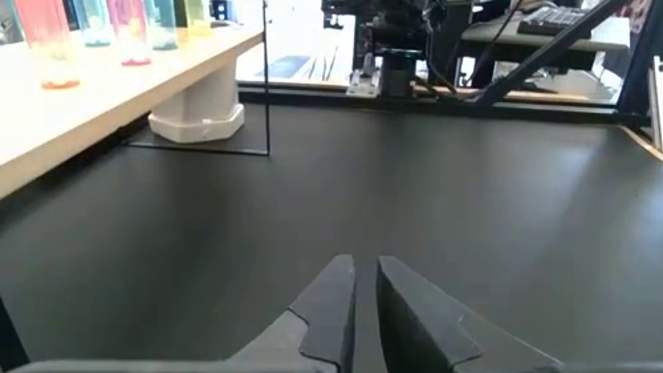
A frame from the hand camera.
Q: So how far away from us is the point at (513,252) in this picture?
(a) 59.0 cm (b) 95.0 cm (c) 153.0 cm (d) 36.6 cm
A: (d) 36.6 cm
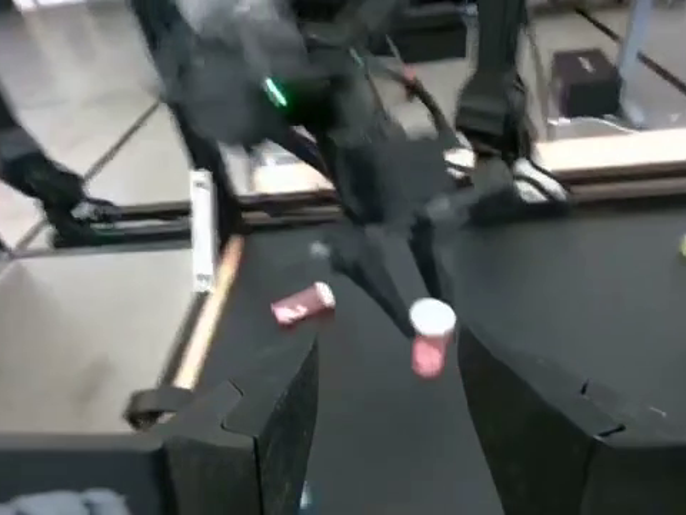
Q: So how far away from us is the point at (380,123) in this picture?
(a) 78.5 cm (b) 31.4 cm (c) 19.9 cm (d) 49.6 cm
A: (b) 31.4 cm
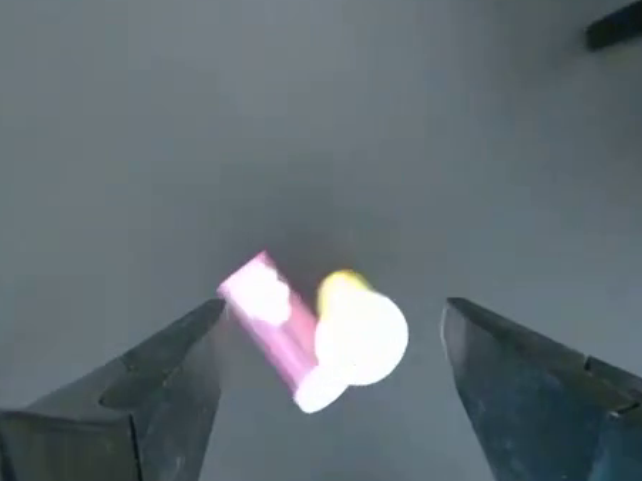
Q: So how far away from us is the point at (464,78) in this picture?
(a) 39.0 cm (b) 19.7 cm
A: (b) 19.7 cm
